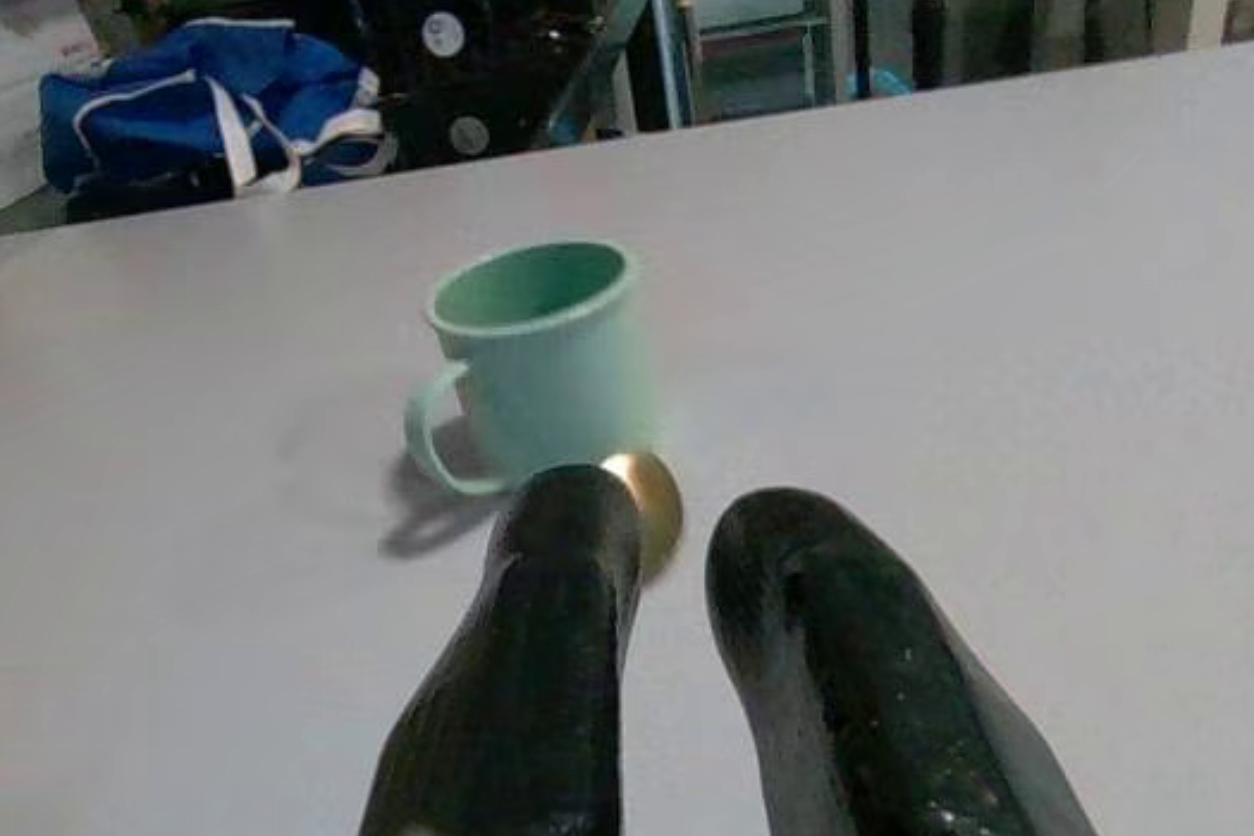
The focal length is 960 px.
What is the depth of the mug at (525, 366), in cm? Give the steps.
Actual size ≈ 7.6 cm
Edges: (441, 375), (643, 354)
Size in the image = sqrt((643 - 441)^2 + (375 - 354)^2) = 203 px
Distance from the camera = focal length * actual size / size in the image = 960 * 7.6 / 203 = 35.9 cm
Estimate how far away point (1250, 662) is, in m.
0.238
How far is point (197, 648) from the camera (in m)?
0.333
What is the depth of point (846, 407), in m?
0.370
